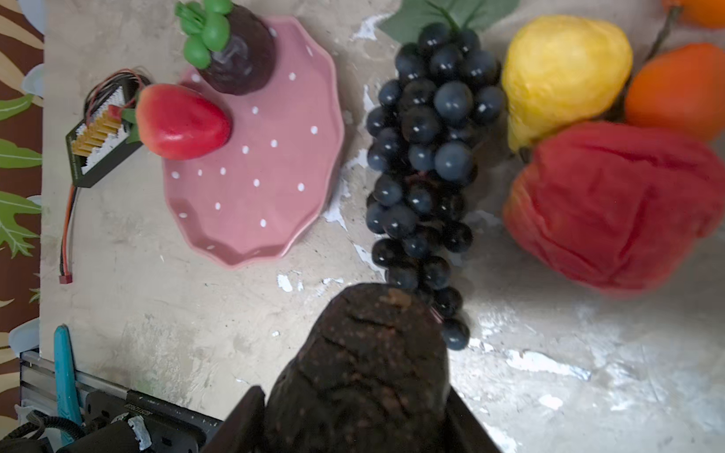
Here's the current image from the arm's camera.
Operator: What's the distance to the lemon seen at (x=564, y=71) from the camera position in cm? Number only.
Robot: 14.0
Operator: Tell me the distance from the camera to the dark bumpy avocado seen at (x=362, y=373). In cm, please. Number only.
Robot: 7.0
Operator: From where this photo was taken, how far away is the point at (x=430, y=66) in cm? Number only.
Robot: 17.3
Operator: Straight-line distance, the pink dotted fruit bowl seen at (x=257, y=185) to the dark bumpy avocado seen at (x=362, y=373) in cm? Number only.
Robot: 21.4
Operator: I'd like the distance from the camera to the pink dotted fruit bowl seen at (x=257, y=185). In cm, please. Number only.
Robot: 25.2
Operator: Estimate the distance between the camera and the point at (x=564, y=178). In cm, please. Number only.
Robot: 12.8
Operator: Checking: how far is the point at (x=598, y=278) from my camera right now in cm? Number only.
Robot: 12.6
